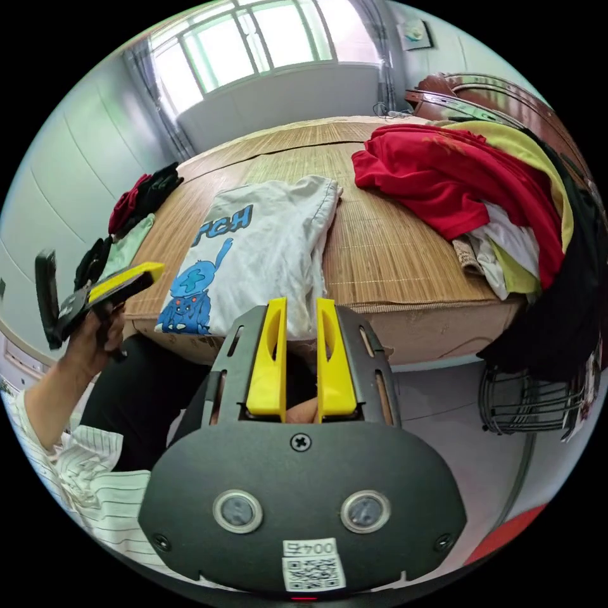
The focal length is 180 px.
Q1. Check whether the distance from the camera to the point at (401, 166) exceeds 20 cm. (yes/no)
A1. Yes.

